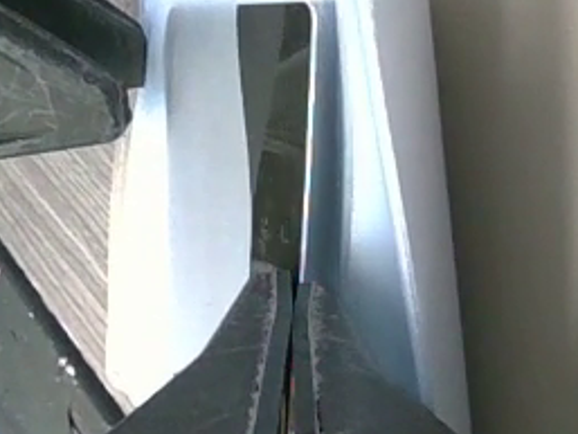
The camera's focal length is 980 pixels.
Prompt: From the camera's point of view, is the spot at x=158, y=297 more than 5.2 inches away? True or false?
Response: true

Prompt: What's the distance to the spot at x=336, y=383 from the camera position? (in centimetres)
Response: about 9.9 centimetres

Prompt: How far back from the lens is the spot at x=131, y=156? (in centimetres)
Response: about 20.4 centimetres

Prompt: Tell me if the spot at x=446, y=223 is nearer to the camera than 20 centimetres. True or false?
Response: true

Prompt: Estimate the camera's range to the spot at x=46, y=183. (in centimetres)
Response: about 27.4 centimetres

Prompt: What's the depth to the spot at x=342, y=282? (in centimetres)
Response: about 14.7 centimetres

